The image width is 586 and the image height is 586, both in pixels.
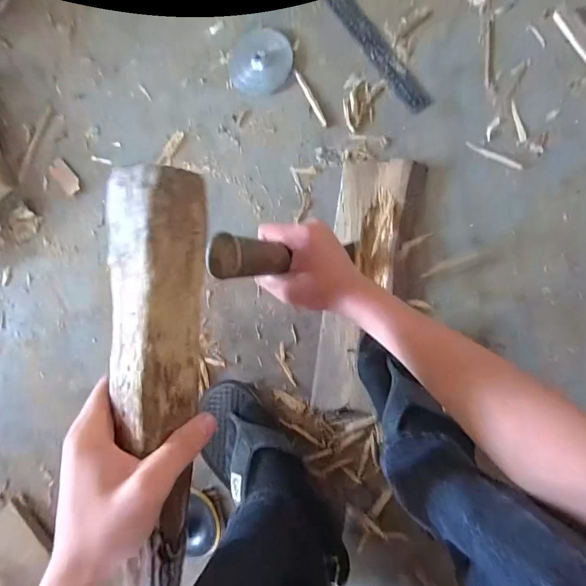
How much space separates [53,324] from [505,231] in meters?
0.665

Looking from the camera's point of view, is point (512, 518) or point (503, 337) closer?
point (512, 518)

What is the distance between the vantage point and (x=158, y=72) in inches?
22.46

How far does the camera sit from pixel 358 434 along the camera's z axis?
49.8cm

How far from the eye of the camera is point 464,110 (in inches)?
19.72

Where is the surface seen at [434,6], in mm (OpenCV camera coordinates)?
(196, -396, 516)

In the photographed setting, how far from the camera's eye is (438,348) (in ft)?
0.970

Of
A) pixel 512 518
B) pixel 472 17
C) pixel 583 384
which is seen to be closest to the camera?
pixel 512 518

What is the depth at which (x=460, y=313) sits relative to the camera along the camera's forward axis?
18.98 inches

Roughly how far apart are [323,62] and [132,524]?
1.884ft

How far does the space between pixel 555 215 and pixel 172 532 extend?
1.786 ft

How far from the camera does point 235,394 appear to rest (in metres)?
0.507

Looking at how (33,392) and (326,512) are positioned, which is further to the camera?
(33,392)

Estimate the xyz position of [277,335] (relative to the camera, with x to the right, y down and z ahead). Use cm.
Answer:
(-2.2, 5.9, 52.2)

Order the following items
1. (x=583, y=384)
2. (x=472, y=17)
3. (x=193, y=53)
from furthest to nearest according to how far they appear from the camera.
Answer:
(x=193, y=53), (x=472, y=17), (x=583, y=384)

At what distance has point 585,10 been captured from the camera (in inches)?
19.12

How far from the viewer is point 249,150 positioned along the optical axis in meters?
0.543

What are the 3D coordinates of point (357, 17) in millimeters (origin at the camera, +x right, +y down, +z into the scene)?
(92, -392, 531)

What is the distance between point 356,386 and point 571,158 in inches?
15.84

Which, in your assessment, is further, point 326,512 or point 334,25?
point 334,25

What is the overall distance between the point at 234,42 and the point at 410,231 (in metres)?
0.382

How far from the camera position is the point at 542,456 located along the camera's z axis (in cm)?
24.8

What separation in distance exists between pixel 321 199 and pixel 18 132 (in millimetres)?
498
